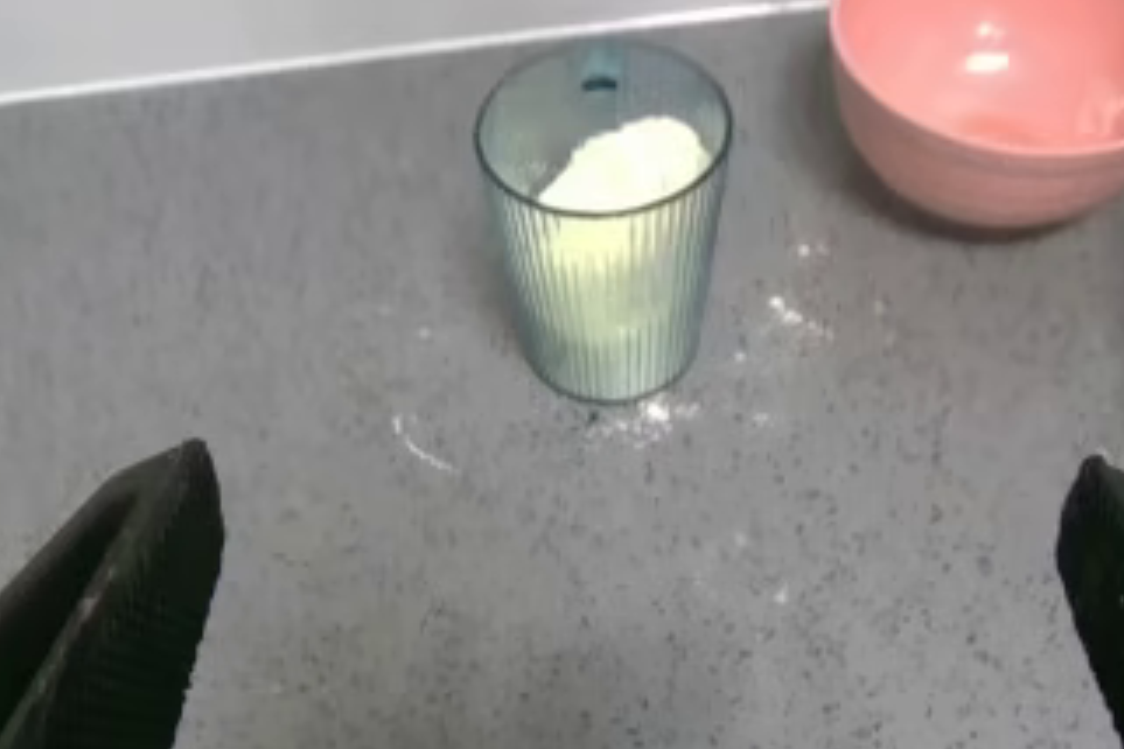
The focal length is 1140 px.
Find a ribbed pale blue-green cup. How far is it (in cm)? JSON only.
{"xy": [604, 264], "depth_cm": 36.8}
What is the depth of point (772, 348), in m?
0.453
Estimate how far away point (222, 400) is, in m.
0.463
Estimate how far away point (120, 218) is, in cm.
52.4
